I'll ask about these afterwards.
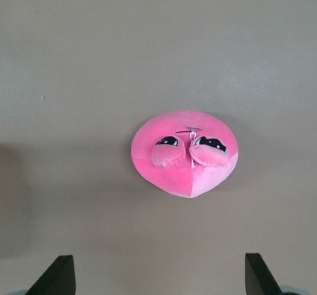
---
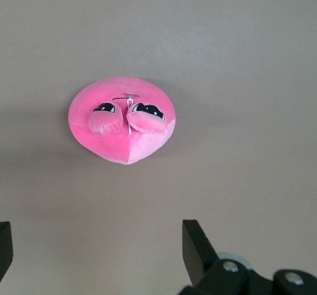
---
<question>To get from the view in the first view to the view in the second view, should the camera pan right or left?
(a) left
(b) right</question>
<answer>b</answer>
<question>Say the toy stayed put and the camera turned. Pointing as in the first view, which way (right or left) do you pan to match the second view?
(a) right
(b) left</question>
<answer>a</answer>
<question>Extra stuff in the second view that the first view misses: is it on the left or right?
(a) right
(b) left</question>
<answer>a</answer>
